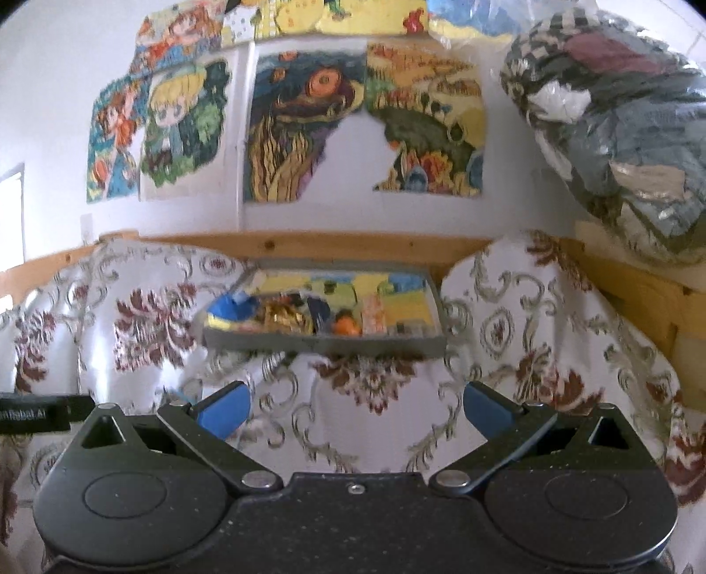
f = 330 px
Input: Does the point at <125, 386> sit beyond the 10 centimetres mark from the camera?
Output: Yes
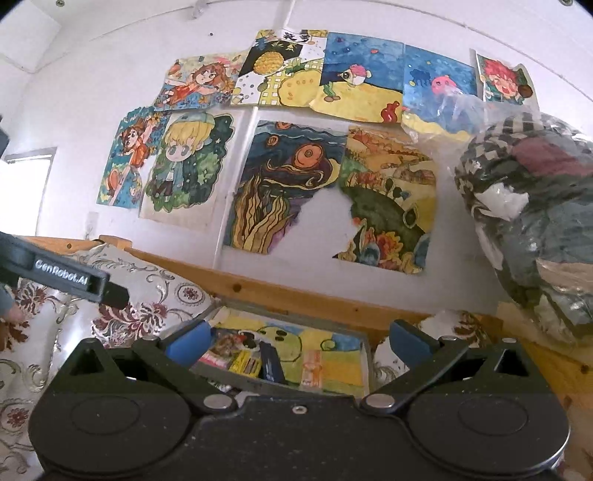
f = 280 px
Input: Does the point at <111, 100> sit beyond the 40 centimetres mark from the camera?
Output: Yes
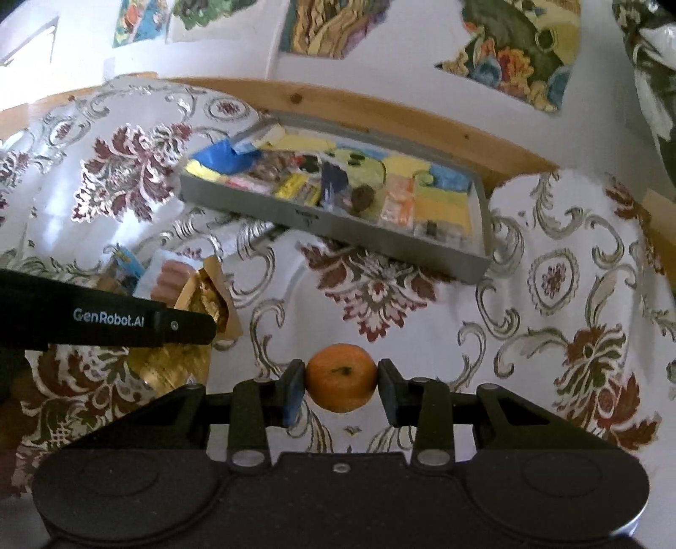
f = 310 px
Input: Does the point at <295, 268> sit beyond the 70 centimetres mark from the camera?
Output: No
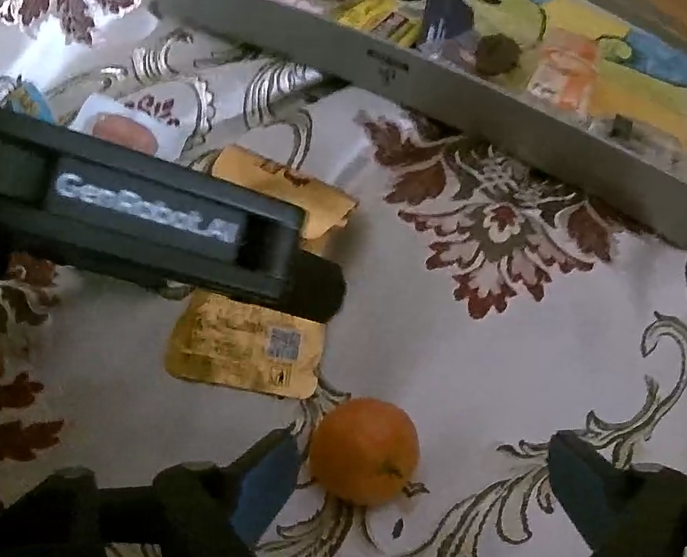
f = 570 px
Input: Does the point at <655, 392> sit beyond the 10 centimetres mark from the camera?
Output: Yes
